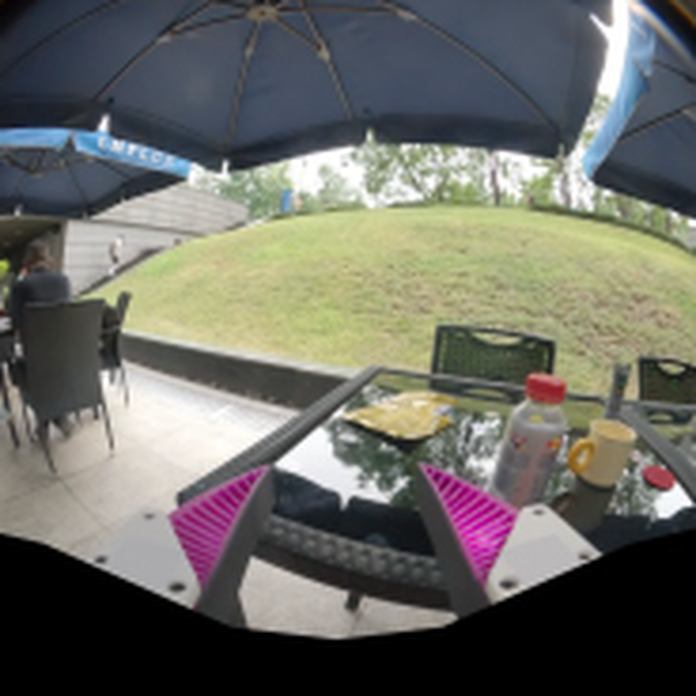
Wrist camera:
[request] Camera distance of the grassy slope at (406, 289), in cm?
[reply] 394.7 centimetres
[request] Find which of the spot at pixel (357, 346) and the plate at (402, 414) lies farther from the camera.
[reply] the spot at pixel (357, 346)
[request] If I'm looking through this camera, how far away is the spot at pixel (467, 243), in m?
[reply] 4.410 metres
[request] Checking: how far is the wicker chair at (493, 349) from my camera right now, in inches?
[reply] 45.6 inches
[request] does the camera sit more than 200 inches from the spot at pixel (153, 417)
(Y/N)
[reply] N
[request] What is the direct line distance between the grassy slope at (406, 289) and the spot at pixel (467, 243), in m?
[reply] 1.363 metres
